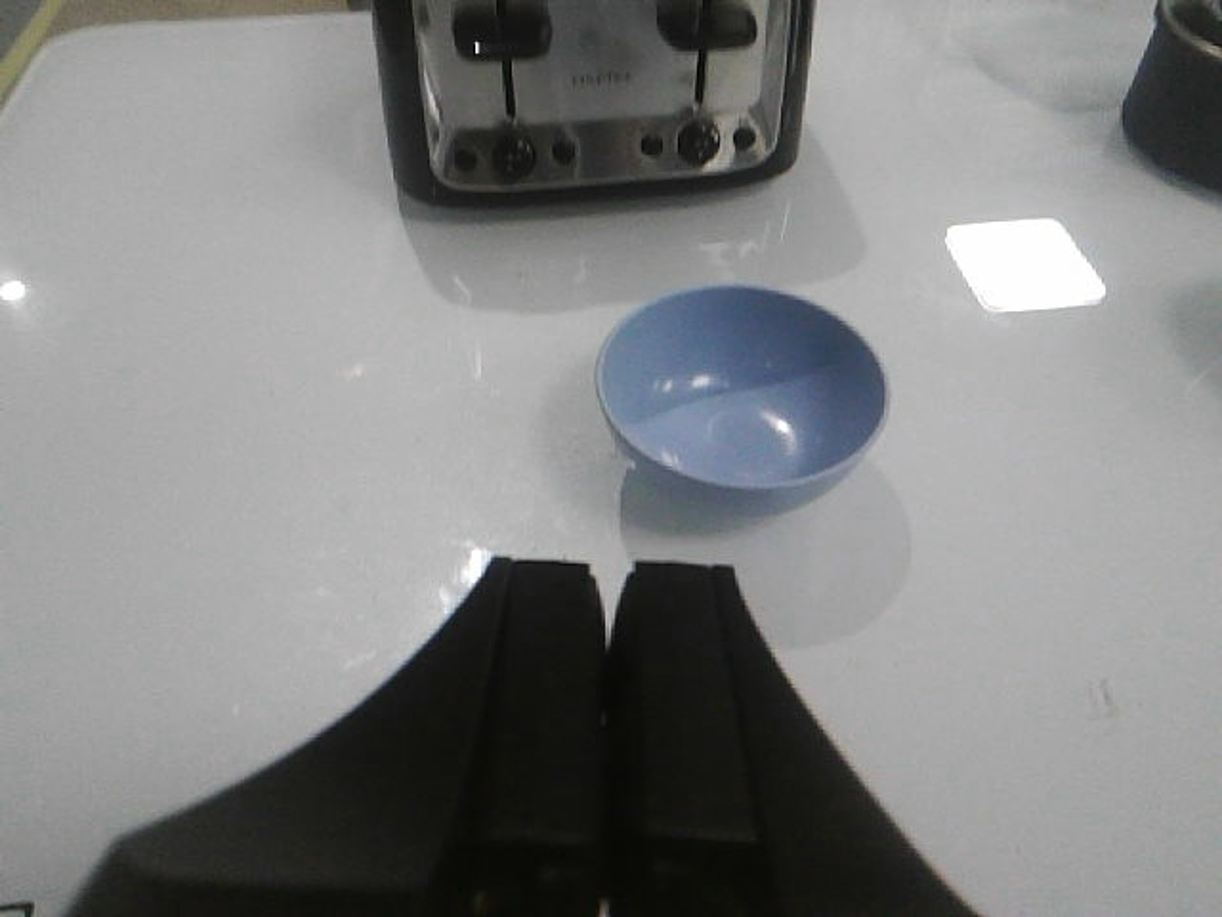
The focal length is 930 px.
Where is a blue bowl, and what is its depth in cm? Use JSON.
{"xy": [736, 390], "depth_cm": 47.6}
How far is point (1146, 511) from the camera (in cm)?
43.7
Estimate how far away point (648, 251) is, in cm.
57.3
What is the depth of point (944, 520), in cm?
43.5
